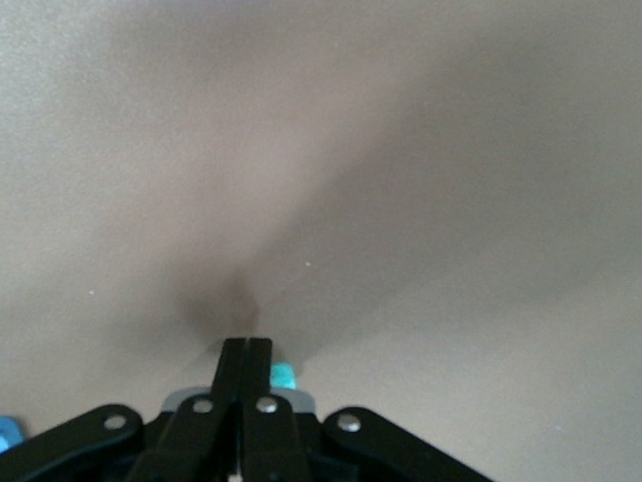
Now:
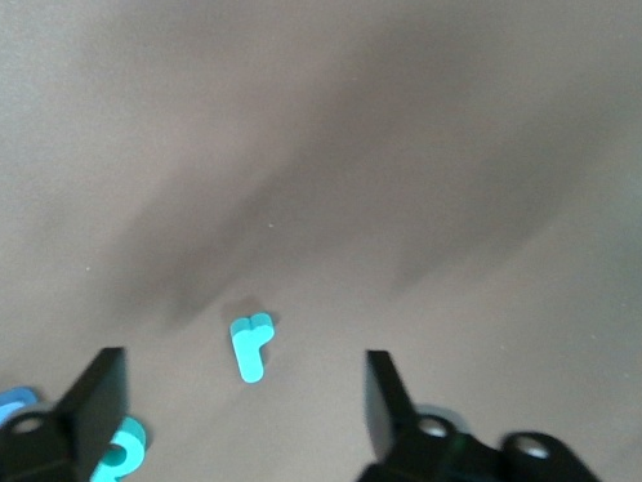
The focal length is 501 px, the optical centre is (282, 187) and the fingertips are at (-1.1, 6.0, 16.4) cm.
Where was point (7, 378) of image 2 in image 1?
out of view
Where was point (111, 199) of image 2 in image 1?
[125, 215]
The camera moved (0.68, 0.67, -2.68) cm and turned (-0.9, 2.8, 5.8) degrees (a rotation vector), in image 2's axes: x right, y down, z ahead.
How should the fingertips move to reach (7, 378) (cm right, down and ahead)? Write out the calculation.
In image 1: out of view, so can't triangulate
Depth ≈ 18.2 cm
Right of the camera ≈ -10.2 cm
Down from the camera ≈ 7.0 cm
Offset = (right, down, depth) − fingertips = (-10.2, 7.0, 18.2) − (-1.1, 6.0, 16.4) = (-9.1, 1.0, 1.8) cm
Between the fingers? no
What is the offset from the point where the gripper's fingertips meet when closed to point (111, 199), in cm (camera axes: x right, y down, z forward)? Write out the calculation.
In image 1: (125, 215)
Lens distortion: small
With the camera's turn undone = (125, 215) rotated by (0.9, -2.8, -5.8) degrees = (101, 225)
Disparity in y = 225 − 199 = 26 px
Pixels from centre = 225 − 187 = 38 px
Depth = (focal length × move down − pixels from centre × move ahead) / disparity = (501 × 0.67 − 38 × (-2.68)) / 26 = (335.67 − (-101.84)) / 26 = 437.51 / 26 = 16.8 cm
Right of the camera = (x − centre x) × depth / focal length = (111 − 282) × 16.8 / 501 = -5.7 cm
Down from the camera = (y − centre y) × depth / focal length = (199 − 187) × 16.8 / 501 = 0.4 cm
Offset = (right, down, depth) − fingertips = (-5.7, 0.4, 16.8) − (-1.1, 6.0, 16.4) = (-4.6, -5.6, 0.4) cm
Between the fingers? no
